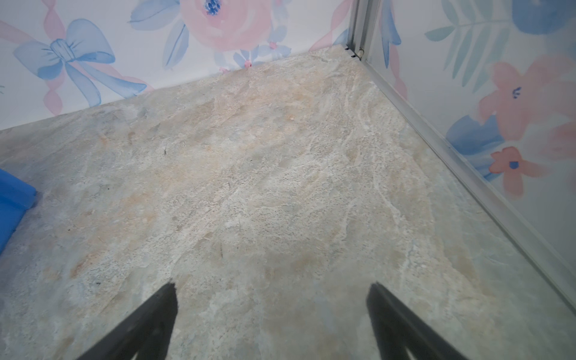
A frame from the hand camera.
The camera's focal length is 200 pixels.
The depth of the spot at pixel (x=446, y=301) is 14.5 cm.
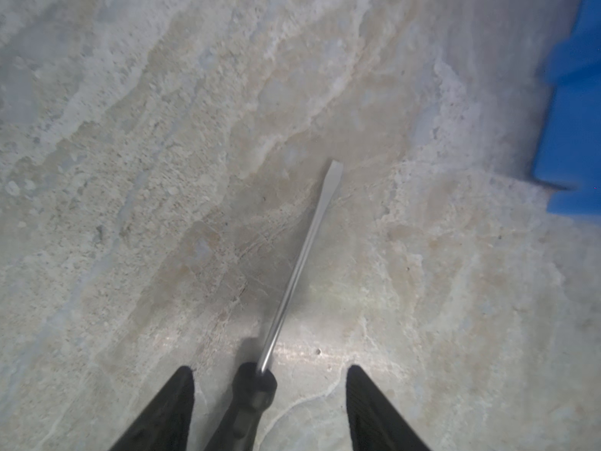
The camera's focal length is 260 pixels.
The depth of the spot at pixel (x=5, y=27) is 9.4 cm.
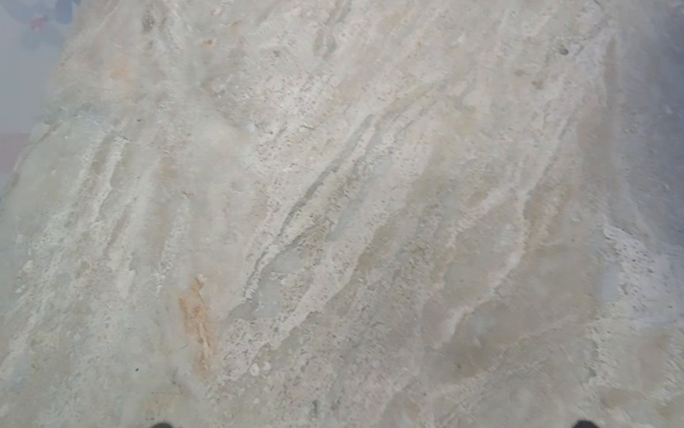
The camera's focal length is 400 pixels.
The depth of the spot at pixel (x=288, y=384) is 22.1 cm.
